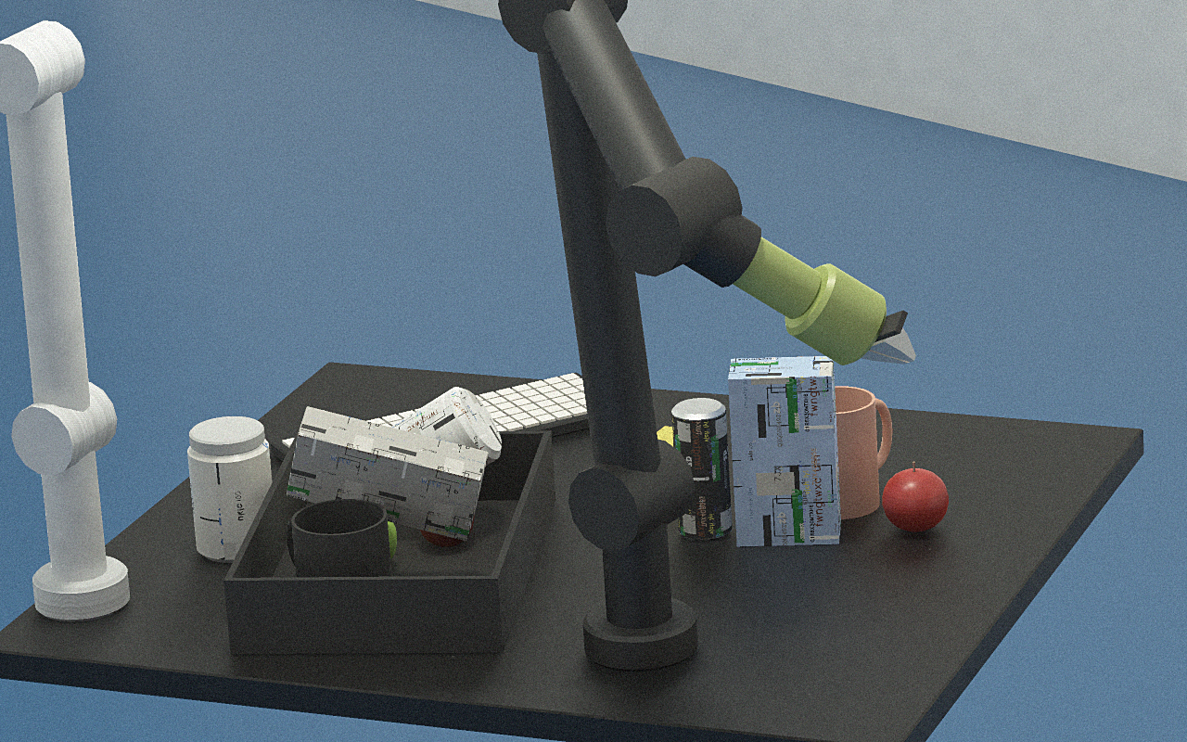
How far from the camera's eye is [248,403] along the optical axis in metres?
7.174

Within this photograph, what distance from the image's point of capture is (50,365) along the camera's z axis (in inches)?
180.92

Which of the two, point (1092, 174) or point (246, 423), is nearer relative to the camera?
point (246, 423)

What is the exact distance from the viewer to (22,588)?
6.555 meters

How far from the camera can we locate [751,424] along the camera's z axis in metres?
4.699

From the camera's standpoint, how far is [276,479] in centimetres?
478.3

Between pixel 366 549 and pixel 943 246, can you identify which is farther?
pixel 943 246

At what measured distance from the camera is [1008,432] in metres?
4.991

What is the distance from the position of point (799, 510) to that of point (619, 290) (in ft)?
1.441

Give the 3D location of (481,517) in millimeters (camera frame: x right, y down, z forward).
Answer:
(-112, 146, 4852)

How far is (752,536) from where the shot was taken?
15.550 feet

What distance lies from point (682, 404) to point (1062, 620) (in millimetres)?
1609

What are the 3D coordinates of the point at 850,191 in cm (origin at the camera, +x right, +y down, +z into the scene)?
(42.1, -29.4, 794.1)

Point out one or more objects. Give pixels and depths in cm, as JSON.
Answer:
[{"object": "jar", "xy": [226, 482], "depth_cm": 475.0}, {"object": "can", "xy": [707, 466], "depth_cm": 473.2}]

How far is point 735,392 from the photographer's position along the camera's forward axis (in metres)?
4.688

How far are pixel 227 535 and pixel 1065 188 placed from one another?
334.7cm

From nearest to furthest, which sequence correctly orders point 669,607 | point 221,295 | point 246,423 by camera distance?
point 669,607 < point 246,423 < point 221,295

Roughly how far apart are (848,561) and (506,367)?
2.593 meters
